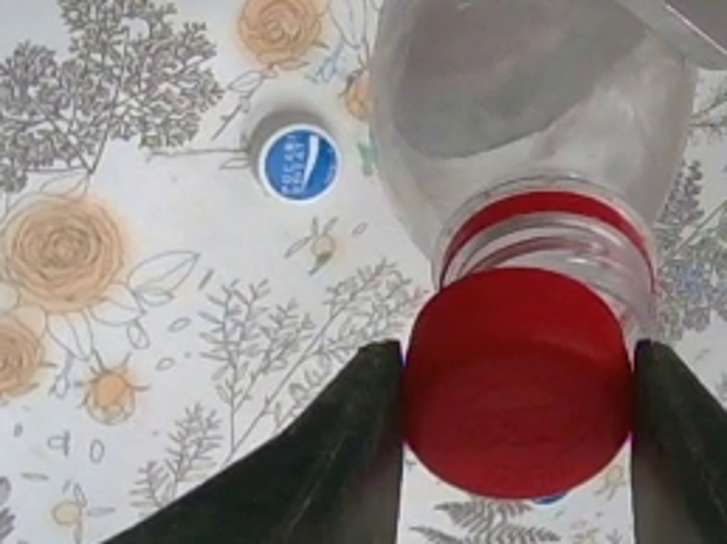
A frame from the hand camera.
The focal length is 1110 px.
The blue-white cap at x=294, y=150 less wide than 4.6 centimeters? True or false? true
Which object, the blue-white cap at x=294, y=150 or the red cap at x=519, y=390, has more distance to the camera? the blue-white cap
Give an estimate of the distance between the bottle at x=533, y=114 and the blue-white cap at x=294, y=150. 21.3 centimeters
